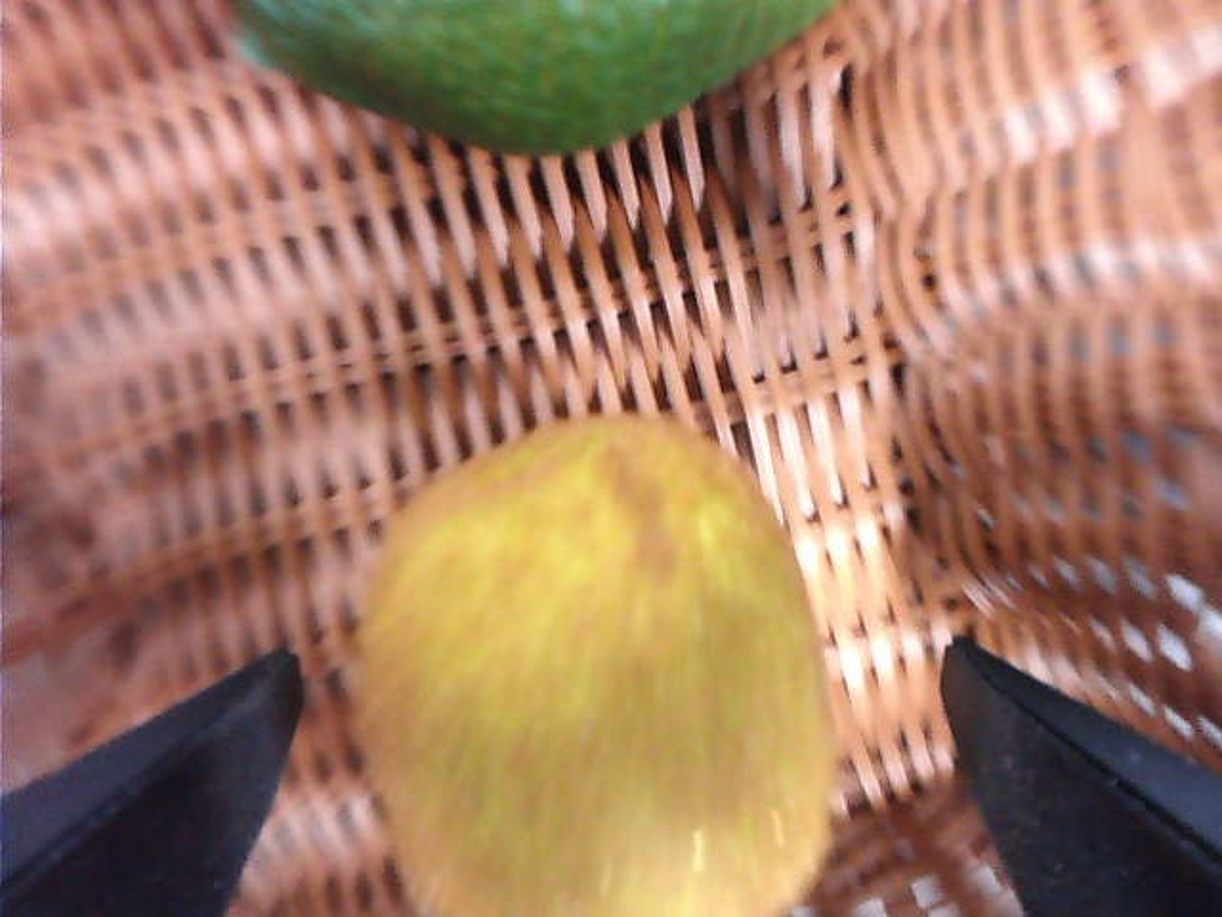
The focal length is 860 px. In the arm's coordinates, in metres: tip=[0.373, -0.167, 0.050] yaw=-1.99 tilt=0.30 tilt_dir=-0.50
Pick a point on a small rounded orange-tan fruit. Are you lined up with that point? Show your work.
Small rounded orange-tan fruit: pixel (604, 671)
Where the gripper would land: (632, 668)
Offset right in the picture ≈ -0.004 m
Offset up in the picture ≈ 0.009 m
Picture right, in the arm's axes = (cos(yaw), sin(yaw)) = (cos(-1.99), sin(-1.99)) = (-0.407, -0.913)
Picture up, in the arm's axes = (-sin(yaw), cos(yaw)) = (0.913, -0.407)
Move = offset right * picture right + offset up * picture up = -0.004 * (-0.407, -0.913) + 0.009 * (0.913, -0.407) = (0.010, 0.000) m
Goal = tip + move = (0.373, -0.167) + (0.010, 0.000) = (0.383, -0.167) m
Distance to move = sqrt(0.010^2 + 0.000^2) = 0.010 m
Lined up (within 0.02 m)? 0.010 < 0.02, so yes
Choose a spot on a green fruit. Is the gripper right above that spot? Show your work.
Green fruit: pixel (526, 58)
Where the gripper would land: (632, 668)
Offset right in the picture ≈ -0.012 m
Offset up in the picture ≈ 0.073 m
Picture right, in the arm's axes = (cos(yaw), sin(yaw)) = (cos(-1.99), sin(-1.99)) = (-0.407, -0.913)
Picture up, in the arm's axes = (-sin(yaw), cos(yaw)) = (0.913, -0.407)
Move = offset right * picture right + offset up * picture up = -0.012 * (-0.407, -0.913) + 0.073 * (0.913, -0.407) = (0.072, -0.019) m
Goal = tip + move = (0.373, -0.167) + (0.072, -0.019) = (0.445, -0.186) m
Distance to move = sqrt(0.072^2 + (-0.019)^2) = 0.074 m
Lined up (within 0.02 m)? 0.074 >= 0.02, so no
